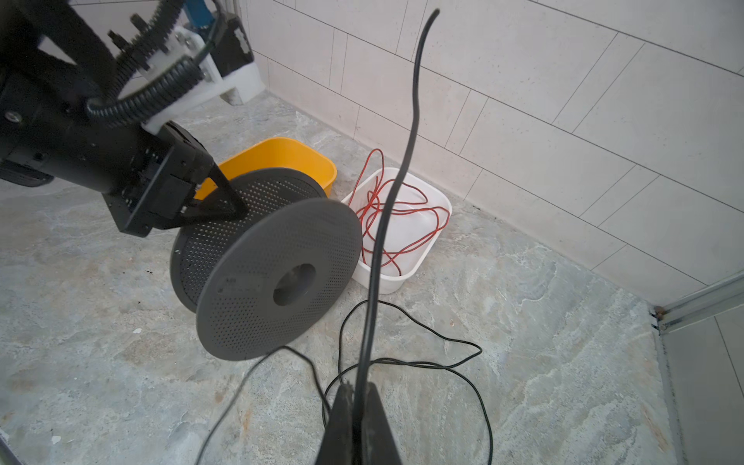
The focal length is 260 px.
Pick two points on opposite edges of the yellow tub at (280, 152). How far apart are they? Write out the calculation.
Physical size: about 18.1 cm
Opposite edges: (236, 154), (337, 171)
Apparent size = sqrt((337 - 236)^2 + (171 - 154)^2) = 102 px
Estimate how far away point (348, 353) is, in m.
0.365
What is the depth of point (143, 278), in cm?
37.4
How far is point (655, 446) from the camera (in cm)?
37.0
